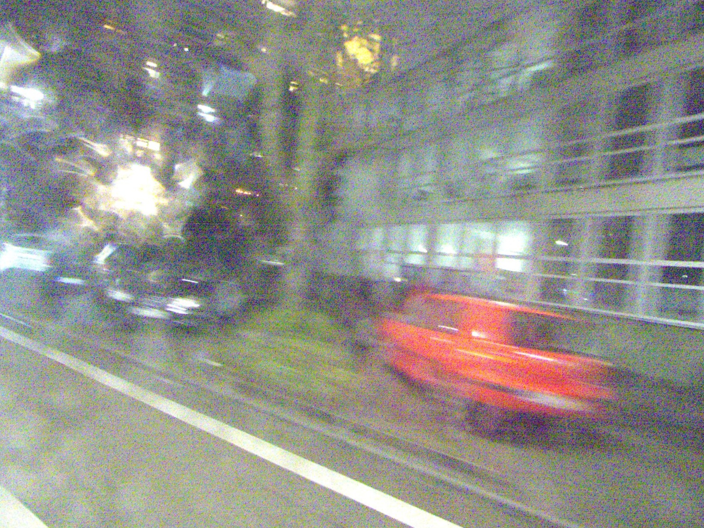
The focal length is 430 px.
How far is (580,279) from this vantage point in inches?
521

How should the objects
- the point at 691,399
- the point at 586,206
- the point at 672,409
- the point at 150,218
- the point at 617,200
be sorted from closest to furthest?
the point at 672,409 < the point at 691,399 < the point at 617,200 < the point at 586,206 < the point at 150,218

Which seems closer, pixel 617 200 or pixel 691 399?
pixel 691 399

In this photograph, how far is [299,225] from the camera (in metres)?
8.91

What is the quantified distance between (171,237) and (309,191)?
11065mm

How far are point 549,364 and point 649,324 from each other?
869cm

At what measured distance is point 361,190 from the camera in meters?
25.9

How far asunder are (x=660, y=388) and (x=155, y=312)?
410 inches

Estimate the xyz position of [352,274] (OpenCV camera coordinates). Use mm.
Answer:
(64, 592, 25508)

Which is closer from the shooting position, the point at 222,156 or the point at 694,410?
the point at 694,410

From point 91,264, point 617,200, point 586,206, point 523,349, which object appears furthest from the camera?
point 586,206

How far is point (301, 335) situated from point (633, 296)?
9.60 metres

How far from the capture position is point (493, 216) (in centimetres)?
1645

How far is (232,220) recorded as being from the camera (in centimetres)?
1510

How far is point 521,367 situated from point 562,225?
1249 centimetres

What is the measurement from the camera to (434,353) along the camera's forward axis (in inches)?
213

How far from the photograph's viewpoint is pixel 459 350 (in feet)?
16.1

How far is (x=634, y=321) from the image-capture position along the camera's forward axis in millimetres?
11520

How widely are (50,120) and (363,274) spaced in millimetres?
15220

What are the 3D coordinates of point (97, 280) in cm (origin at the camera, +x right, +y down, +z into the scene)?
(-574, 35, 1009)

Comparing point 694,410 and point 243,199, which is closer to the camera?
point 694,410

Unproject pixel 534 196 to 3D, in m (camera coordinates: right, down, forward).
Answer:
(6.38, -2.28, 14.91)

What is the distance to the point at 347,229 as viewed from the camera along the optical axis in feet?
84.1
